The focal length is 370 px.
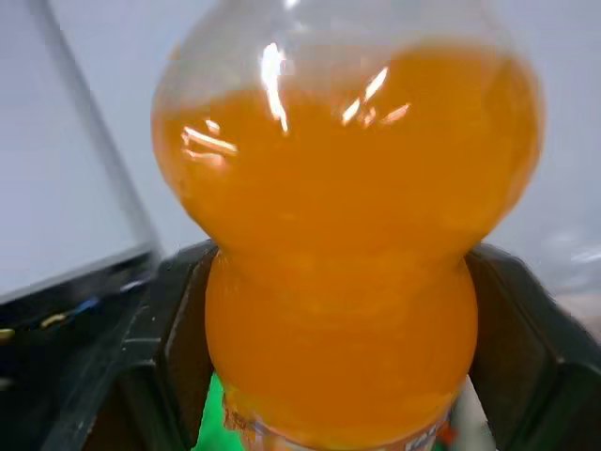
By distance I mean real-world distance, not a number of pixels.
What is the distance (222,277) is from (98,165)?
0.855 m

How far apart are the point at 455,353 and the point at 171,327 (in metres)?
0.053

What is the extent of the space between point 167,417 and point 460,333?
56 mm

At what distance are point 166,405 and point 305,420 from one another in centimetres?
2.5

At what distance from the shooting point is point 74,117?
2.569 ft

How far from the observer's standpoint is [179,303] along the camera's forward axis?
0.065m

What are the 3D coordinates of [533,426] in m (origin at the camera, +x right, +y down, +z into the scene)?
(0.042, 0.036, 0.065)

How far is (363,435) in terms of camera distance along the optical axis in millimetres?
69

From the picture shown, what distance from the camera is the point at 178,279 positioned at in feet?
0.228

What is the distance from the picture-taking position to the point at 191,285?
0.069 metres

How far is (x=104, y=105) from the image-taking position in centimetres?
76.2

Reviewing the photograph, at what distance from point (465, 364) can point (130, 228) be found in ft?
2.875

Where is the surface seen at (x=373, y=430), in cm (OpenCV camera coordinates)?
(1.4, 3.8, 6.9)

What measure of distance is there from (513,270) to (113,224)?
2.969 feet

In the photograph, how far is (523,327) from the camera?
0.064 meters

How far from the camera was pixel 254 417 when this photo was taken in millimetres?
75

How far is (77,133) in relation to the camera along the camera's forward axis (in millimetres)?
790

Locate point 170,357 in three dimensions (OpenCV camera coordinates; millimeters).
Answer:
(-21, 22, 60)
